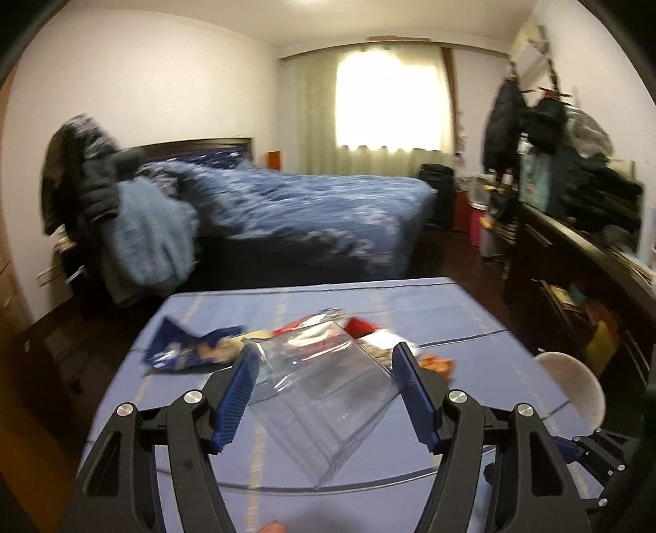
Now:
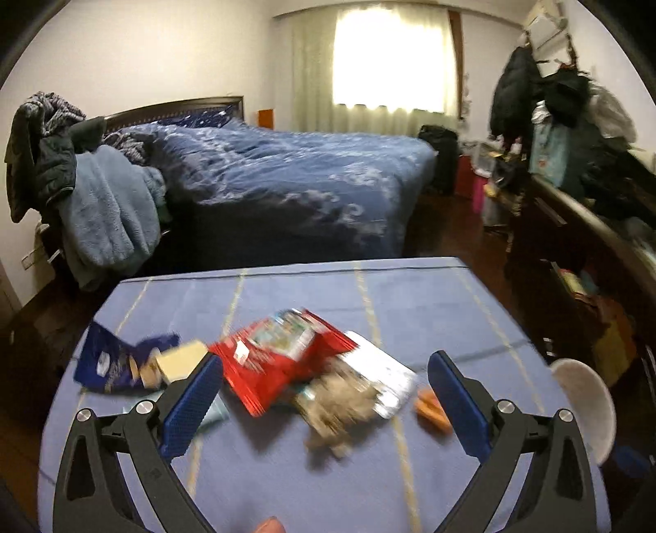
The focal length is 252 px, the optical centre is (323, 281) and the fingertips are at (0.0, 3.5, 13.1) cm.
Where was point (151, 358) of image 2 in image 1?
[218, 344]
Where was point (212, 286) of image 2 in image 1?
[259, 299]
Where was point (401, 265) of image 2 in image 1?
[404, 283]
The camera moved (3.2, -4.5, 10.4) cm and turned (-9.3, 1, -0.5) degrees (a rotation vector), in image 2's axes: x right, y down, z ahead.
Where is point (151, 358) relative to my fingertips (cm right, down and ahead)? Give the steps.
Same point in image 1: (218, 344)
Lens distortion: too large to triangulate
Estimated depth ≈ 19.0 cm
Right of the camera ≈ -16.4 cm
Down from the camera ≈ 7.3 cm
Offset = (right, down, depth) - fingertips = (-16.4, 7.3, 19.0) - (0.0, 3.5, 13.1) = (-16.4, 3.8, 5.9) cm
Between the fingers? no
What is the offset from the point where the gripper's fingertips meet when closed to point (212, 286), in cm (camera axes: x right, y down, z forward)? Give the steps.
Same point in image 1: (259, 299)
Lens distortion: too large to triangulate
Estimated depth ≈ 31.3 cm
Right of the camera ≈ -14.8 cm
Down from the camera ≈ 0.7 cm
Offset = (right, down, depth) - fingertips = (-14.8, 0.7, 31.3) - (0.0, 3.5, 13.1) = (-14.8, -2.8, 18.2) cm
Between the fingers? no
